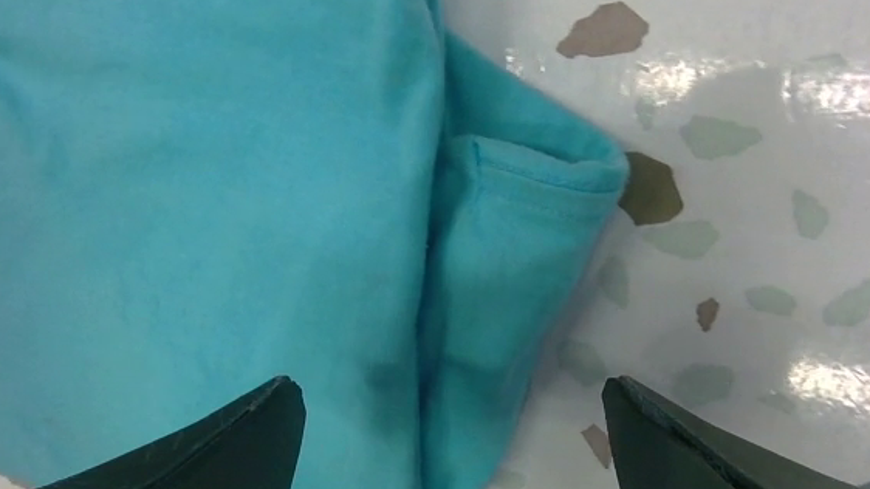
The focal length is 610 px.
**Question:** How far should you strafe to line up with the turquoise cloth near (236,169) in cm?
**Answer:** 6.0 cm left

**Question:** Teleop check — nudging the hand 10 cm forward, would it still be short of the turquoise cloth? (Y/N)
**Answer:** N

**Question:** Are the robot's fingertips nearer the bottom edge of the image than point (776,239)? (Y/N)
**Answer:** Y

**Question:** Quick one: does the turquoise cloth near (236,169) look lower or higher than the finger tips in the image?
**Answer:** higher

